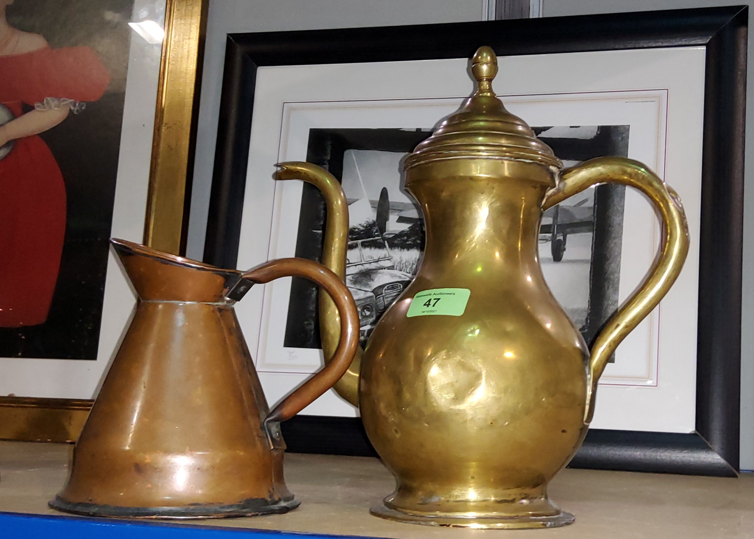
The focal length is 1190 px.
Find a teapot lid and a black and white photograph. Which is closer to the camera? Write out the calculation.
Teapot lid: pixel (483, 127), depth ≈ 88.6 cm
Black and white photograph: pixel (402, 228), depth ≈ 120.0 cm
Comparison: 88.6 < 120.0
Closer to the camera: teapot lid
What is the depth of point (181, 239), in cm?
125.2
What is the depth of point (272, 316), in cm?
121.5
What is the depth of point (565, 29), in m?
1.193
